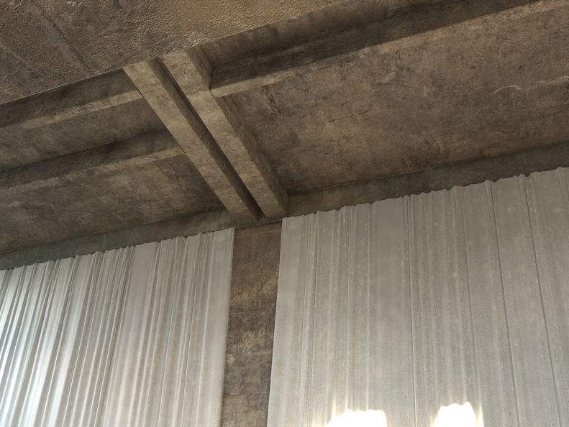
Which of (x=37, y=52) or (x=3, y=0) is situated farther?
(x=37, y=52)

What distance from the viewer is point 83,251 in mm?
15024

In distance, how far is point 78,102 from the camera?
36.6ft

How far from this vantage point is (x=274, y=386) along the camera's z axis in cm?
1096

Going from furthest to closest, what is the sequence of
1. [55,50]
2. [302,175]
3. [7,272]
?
[7,272] > [302,175] > [55,50]

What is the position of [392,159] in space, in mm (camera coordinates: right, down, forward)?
(2087, -1011, 12577)

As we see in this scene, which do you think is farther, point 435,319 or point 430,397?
point 435,319

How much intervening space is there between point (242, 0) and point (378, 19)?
7.14 meters

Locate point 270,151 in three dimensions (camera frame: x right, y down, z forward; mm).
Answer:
(-265, -1176, 12559)

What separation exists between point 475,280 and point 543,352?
1698 millimetres

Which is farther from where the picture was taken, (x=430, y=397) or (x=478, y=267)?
(x=478, y=267)

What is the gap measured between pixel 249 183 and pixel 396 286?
3504 mm

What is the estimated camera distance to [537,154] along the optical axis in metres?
12.0

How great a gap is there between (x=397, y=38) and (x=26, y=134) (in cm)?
725

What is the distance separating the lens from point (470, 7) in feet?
31.2

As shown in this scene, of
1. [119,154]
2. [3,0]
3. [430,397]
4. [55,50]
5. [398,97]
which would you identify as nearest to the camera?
[3,0]

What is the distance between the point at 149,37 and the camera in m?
3.58

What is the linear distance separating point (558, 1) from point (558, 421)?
19.2ft

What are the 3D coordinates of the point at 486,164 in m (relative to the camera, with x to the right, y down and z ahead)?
(3.83, -0.91, 12.31)

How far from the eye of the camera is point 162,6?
342cm

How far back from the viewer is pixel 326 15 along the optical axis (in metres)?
10.1

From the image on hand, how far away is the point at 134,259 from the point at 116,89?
14.3 feet

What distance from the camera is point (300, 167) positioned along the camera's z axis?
12887mm
